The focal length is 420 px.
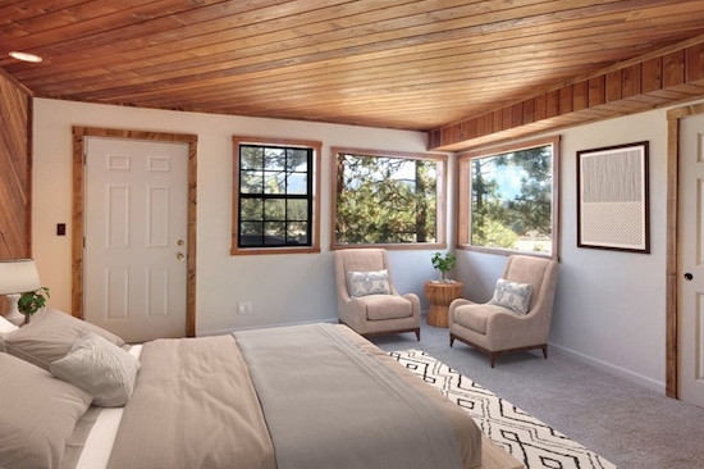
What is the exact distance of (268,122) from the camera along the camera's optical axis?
4.66m

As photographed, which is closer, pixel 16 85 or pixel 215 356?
pixel 215 356

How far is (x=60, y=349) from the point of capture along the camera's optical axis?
6.44 feet

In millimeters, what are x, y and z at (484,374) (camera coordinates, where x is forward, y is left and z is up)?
(3600, -1132, -1197)

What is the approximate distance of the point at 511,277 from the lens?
4.38 m

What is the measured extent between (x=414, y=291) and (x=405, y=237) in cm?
71

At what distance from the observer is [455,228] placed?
5665 millimetres

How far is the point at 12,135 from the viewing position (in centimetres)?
340

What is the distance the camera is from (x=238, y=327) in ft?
15.1

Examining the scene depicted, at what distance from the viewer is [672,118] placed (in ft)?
10.4

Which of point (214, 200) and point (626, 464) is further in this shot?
point (214, 200)

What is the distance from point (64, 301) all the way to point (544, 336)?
4.60 meters

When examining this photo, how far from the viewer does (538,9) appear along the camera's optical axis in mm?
2196

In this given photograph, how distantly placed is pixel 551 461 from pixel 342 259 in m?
2.91

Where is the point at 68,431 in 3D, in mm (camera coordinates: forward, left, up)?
(1485, 1007, -698)

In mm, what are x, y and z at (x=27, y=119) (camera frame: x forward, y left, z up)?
(3761, 2949, 1041)

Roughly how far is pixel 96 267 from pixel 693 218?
5140 millimetres

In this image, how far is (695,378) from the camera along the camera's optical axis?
3.10 metres

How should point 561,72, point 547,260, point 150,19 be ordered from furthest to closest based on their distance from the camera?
point 547,260, point 561,72, point 150,19

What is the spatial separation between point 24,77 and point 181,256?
2.00 m

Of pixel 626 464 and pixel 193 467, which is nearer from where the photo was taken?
pixel 193 467

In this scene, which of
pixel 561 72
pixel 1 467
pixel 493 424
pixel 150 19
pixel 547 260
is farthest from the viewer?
pixel 547 260

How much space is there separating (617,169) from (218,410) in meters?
3.67
